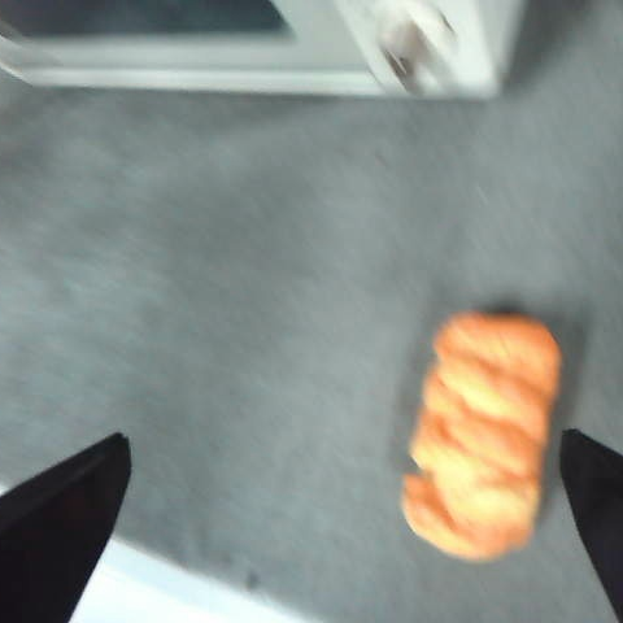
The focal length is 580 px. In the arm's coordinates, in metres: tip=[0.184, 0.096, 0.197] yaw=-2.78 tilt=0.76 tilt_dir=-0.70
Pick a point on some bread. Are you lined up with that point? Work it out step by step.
Bread: at (483, 435)
Going straight down, the gripper lands at: (488, 462)
Error right in the picture ≈ -0.002 m
Error up in the picture ≈ 0.012 m
Picture right, in the arm's axes = (cos(yaw), sin(yaw)) = (cos(-2.78), sin(-2.78)) = (-0.935, -0.354)
Picture up, in the arm's axes = (-sin(yaw), cos(yaw)) = (0.354, -0.935)
Move = error right * picture right + error up * picture up = -0.002 * (-0.935, -0.354) + 0.012 * (0.354, -0.935) = (0.006, -0.011) m
Target = tip + move = (0.184, 0.096) + (0.006, -0.011) = (0.190, 0.085) m
Distance to move = sqrt(0.006^2 + (-0.011)^2) = 0.013 m
Lined up (within 0.02 m)? 0.013 < 0.02, so yes
